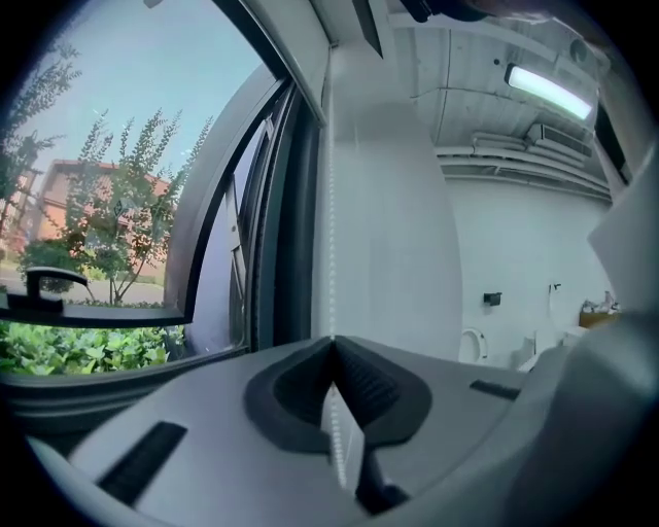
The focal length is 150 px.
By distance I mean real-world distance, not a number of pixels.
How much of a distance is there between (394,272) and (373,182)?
157 millimetres

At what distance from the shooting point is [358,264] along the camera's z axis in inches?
9.32

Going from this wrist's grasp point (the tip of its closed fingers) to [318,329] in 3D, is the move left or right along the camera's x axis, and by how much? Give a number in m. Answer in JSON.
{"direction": "left", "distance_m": 0.027}

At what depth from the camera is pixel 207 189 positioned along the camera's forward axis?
275 millimetres

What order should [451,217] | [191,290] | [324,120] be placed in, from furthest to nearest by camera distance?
1. [324,120]
2. [191,290]
3. [451,217]

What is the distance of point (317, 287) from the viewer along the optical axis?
25.3 centimetres

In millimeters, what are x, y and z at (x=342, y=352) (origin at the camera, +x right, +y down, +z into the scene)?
(8, 61, 96)

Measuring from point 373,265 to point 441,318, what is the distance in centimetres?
12.4

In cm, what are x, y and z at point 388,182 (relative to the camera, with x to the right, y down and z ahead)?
(9.9, -13.4, 23.6)

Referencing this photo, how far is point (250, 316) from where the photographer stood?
0.624 feet

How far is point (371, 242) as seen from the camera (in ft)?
0.769

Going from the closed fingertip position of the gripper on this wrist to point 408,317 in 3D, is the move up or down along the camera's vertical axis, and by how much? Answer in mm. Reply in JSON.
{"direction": "down", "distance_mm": 25}

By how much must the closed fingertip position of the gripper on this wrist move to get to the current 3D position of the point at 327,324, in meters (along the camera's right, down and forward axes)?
(-0.011, 0.048, 0.129)

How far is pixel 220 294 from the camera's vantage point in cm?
27.9

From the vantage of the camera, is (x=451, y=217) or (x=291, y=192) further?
(x=291, y=192)

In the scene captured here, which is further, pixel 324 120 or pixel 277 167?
pixel 324 120

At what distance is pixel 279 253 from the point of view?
0.788 feet

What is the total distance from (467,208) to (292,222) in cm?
215.7

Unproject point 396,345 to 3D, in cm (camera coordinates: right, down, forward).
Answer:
(9.6, 12.0, 19.7)

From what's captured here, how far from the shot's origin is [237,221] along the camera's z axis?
0.260m

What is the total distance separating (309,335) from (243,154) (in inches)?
16.52

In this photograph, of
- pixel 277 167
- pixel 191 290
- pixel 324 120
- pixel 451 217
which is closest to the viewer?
pixel 451 217

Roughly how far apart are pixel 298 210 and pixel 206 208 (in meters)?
0.214

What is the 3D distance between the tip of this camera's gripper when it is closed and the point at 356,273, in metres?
0.135

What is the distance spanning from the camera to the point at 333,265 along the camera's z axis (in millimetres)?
251

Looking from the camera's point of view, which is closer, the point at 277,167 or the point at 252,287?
the point at 252,287

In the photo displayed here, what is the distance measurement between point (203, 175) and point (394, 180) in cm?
39.0
